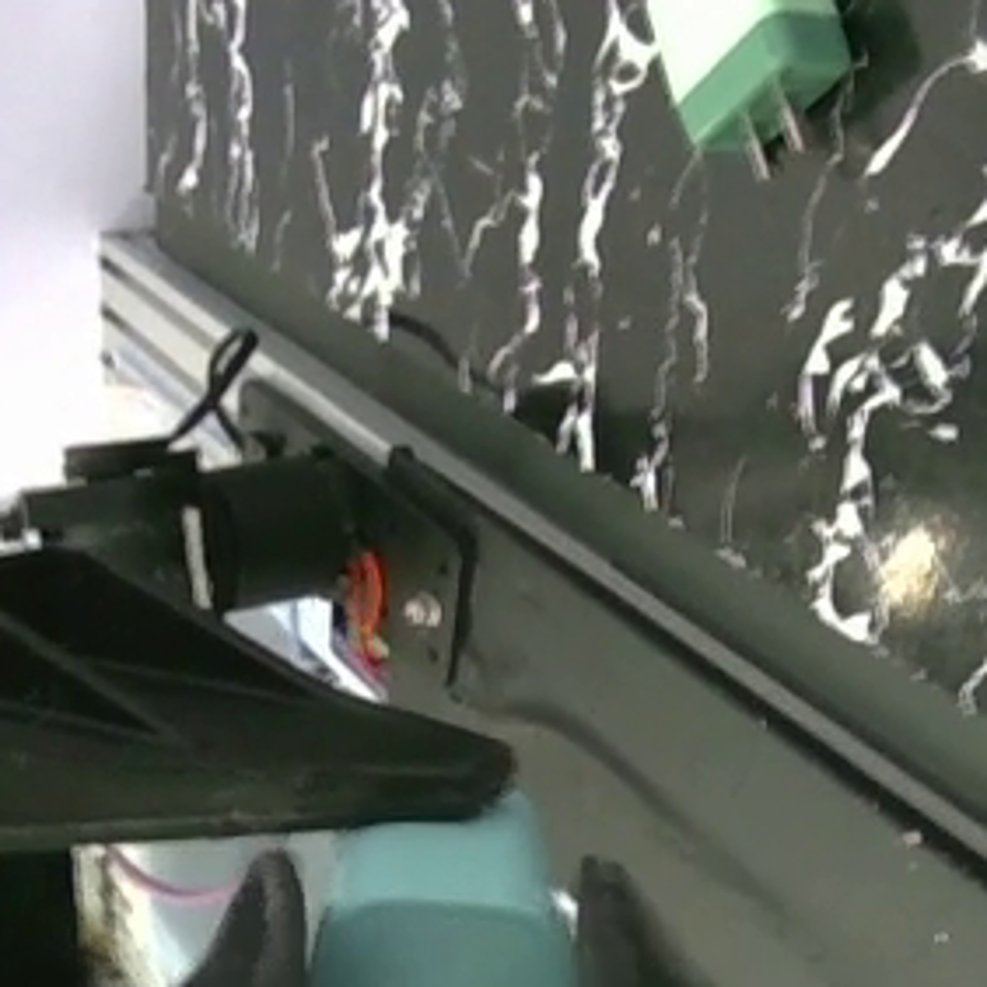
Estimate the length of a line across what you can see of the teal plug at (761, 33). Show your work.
Real size ≈ 4.5 cm
Opposite edges: (665, 72), (834, 5)
Size in the image = √((834 - 665)² + (72 - 5)²) = 182 px
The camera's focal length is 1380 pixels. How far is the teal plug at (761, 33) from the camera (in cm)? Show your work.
Distance = focal length × real size / size in the image = 1380 × 4.5 / 182 = 34.1 cm
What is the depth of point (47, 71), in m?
0.739
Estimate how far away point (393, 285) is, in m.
0.548
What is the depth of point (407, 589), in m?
0.573
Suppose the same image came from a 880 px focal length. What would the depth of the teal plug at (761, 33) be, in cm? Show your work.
Distance = focal length × real size / size in the image = 880 × 4.5 / 182 = 21.8 cm
